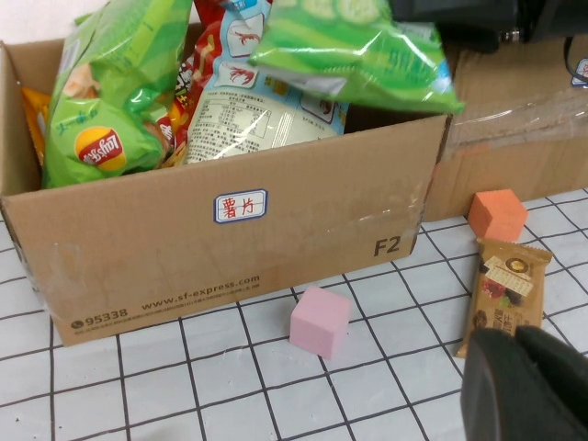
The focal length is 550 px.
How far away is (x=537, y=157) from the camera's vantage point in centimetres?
53.5

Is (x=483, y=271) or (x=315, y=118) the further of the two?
(x=483, y=271)

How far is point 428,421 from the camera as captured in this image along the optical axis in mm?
395

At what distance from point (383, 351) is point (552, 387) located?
35.7 cm

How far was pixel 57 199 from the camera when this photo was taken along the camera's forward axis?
33.1 cm

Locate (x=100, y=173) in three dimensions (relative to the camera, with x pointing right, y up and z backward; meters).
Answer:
(-0.122, 0.035, -0.357)

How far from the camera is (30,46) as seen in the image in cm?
47.2

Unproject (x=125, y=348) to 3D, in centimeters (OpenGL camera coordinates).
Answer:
(-12.8, -9.4, -43.2)

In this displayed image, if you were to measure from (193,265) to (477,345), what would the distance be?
1.060 ft

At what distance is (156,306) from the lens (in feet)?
1.417

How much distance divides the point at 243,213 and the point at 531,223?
31.8 centimetres

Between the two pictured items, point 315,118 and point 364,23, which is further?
point 315,118

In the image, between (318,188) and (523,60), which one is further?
(523,60)

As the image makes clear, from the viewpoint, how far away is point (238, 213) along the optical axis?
15.33 inches

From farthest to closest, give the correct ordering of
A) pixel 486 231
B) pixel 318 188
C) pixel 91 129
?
pixel 486 231, pixel 318 188, pixel 91 129

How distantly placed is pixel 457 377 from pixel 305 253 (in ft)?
0.489

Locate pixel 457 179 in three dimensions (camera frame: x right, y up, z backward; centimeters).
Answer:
(15.5, 4.4, -51.7)

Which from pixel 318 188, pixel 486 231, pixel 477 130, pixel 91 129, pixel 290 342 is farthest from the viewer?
pixel 486 231

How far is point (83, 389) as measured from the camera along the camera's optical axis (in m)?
0.405

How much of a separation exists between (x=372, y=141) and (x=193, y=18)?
0.669 feet

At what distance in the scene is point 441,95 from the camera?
35.8 centimetres

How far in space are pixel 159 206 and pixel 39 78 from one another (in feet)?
0.713

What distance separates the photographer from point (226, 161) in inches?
14.11
